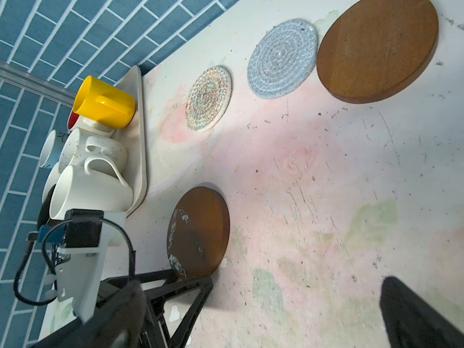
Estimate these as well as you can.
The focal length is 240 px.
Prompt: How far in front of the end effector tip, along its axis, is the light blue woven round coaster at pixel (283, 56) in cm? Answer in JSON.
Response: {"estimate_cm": 26.8}

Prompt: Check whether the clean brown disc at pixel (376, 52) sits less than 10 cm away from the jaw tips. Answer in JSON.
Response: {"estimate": false}

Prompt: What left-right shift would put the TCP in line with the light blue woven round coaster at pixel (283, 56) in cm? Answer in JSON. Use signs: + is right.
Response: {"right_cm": 3.5}

